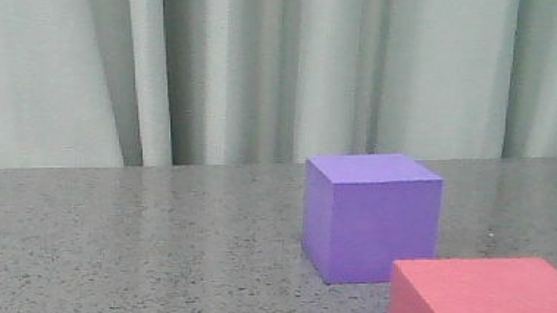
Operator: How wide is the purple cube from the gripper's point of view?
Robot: The real width of the purple cube is roughly 0.078m.
